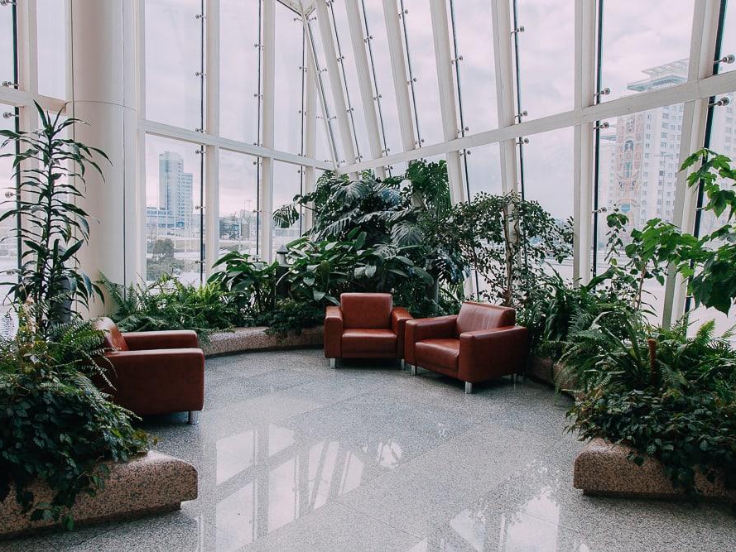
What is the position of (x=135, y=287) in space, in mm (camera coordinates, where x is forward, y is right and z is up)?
(6793, -3007, -150)

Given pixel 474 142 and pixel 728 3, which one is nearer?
pixel 728 3

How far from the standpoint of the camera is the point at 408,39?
26.3ft

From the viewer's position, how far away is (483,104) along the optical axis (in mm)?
7202

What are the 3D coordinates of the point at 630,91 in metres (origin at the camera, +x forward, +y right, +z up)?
(5.48, 2.83, 1.99)

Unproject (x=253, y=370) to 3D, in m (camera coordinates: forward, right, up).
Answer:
(5.79, -1.27, -1.05)

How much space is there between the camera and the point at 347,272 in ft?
24.0

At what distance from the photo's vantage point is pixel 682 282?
515cm

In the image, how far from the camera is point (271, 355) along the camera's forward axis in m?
6.54

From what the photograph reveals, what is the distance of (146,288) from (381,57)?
536 cm

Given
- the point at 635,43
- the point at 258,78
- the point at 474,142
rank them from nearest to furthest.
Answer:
the point at 635,43 → the point at 474,142 → the point at 258,78

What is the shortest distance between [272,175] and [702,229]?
264 inches

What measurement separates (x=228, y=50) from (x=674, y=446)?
8184 millimetres

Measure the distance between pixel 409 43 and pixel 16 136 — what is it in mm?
5944

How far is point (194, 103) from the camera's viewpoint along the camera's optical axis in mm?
7944

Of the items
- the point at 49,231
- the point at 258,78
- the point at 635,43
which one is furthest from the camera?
the point at 258,78

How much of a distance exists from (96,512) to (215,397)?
2.19 metres

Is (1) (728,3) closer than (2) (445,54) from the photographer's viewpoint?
Yes

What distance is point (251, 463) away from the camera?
130 inches

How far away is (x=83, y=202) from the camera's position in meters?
5.88

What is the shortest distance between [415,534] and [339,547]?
38 cm

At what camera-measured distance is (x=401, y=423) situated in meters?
4.11

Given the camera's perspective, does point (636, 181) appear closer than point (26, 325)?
No
